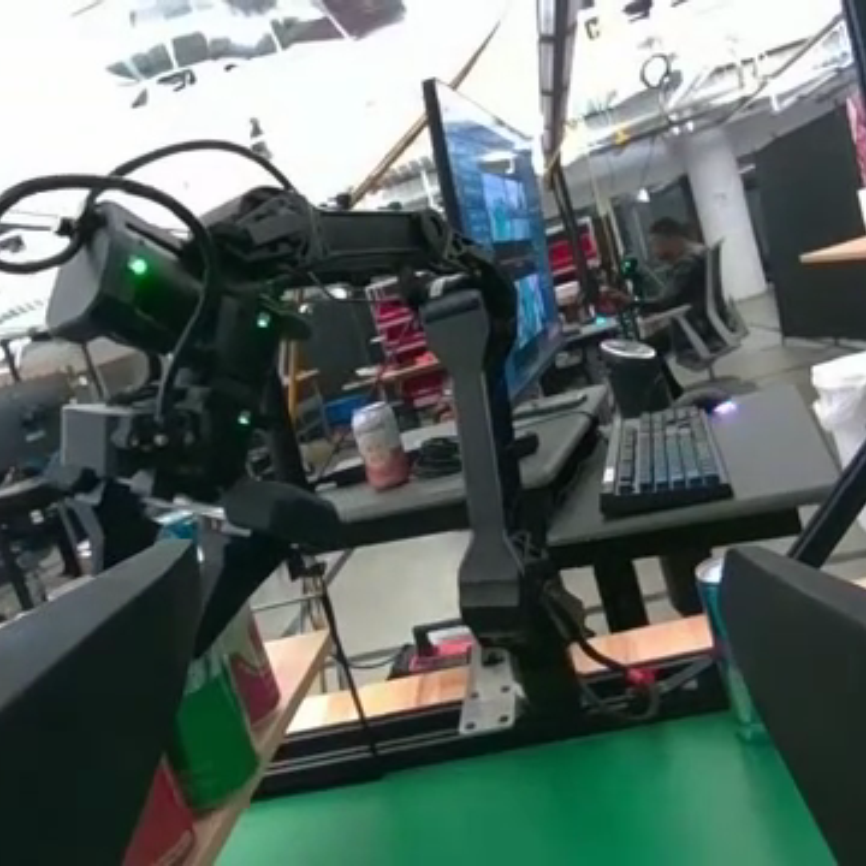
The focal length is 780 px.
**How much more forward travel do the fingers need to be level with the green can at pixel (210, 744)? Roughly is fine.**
266 millimeters or so.

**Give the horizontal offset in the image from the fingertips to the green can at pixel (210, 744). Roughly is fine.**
About 116 millimeters left.

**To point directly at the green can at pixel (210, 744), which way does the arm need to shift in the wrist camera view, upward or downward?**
Down, as the camera sees it.

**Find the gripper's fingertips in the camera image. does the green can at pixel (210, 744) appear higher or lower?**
The green can at pixel (210, 744) is lower in the camera image.

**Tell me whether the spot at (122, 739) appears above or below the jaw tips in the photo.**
The spot at (122, 739) appears below the jaw tips in the photo.

